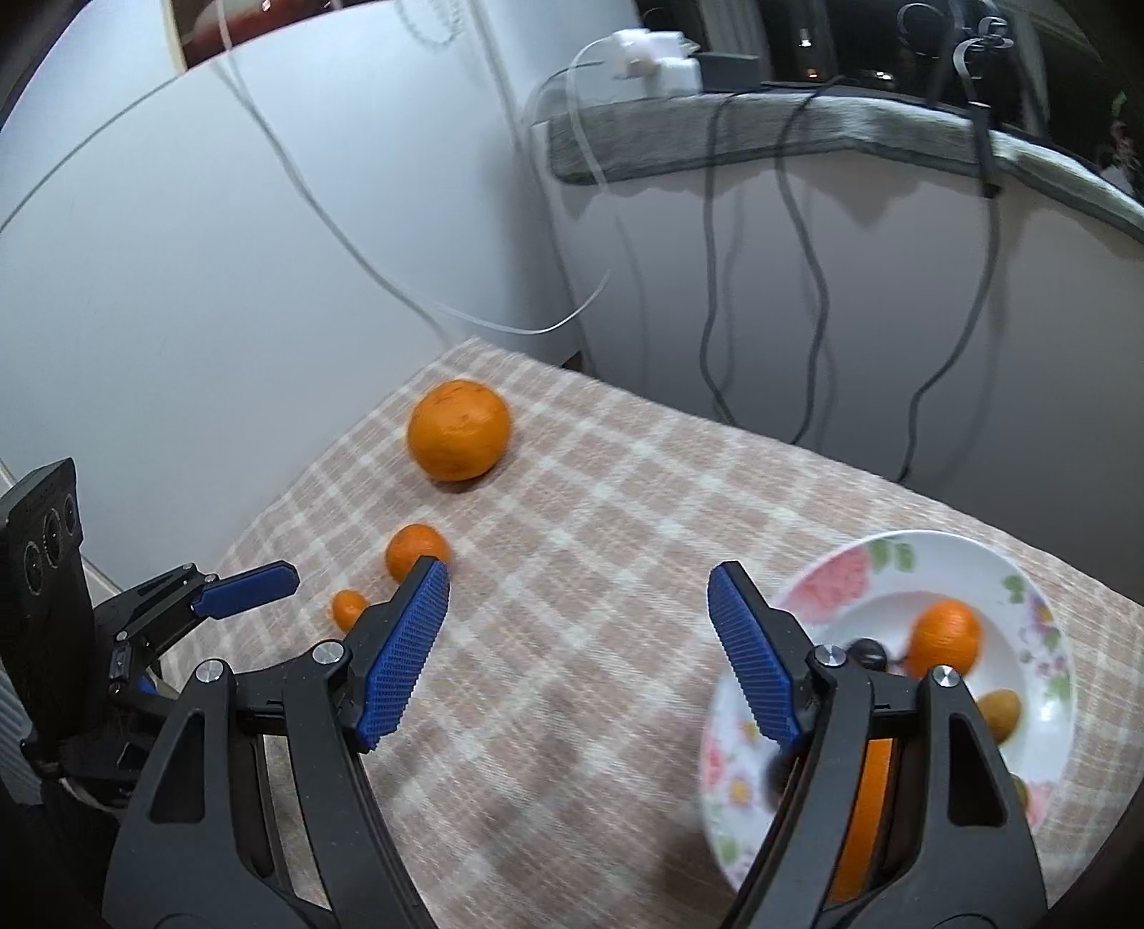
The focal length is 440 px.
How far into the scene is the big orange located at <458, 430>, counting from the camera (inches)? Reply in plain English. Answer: Roughly 11 in from the viewpoint.
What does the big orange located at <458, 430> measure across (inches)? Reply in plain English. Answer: Something like 3 in.
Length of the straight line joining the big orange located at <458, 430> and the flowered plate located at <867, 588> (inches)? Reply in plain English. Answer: Best guess: 9 in.
